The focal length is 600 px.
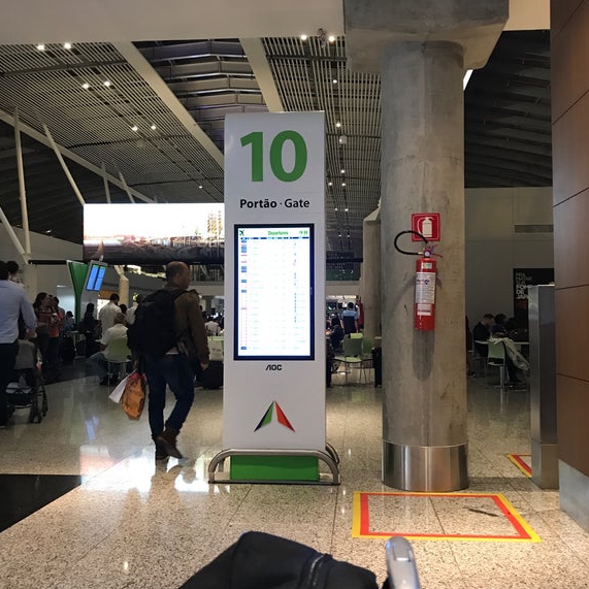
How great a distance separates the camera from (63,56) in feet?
31.7

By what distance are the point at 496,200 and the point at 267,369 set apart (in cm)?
1125

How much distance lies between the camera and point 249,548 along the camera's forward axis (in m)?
1.02

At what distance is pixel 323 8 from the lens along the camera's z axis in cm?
501

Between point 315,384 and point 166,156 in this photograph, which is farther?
point 166,156

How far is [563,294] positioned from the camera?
3.39 m

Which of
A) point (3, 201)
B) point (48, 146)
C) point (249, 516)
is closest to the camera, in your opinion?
point (249, 516)

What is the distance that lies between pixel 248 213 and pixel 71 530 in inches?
87.4

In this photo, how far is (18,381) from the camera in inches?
279

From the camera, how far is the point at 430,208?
13.2 feet

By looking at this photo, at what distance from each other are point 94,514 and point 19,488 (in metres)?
0.85

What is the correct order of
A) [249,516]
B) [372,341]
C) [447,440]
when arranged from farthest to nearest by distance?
[372,341], [447,440], [249,516]

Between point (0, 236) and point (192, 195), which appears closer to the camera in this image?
point (0, 236)

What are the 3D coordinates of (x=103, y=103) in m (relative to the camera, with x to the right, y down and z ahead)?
(-3.82, -3.82, 11.96)

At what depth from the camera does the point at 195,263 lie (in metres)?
17.0

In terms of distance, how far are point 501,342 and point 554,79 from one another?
21.5 ft

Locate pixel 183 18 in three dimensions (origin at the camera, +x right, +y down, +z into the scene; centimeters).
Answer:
(-99, -245, 528)

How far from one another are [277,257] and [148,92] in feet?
27.8

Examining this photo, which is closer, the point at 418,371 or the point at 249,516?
the point at 249,516

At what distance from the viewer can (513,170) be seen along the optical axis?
15545mm

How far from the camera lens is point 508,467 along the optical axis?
452 cm

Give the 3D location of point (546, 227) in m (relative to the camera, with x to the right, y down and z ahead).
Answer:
(5.78, -1.54, 13.64)

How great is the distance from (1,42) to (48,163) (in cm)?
1221
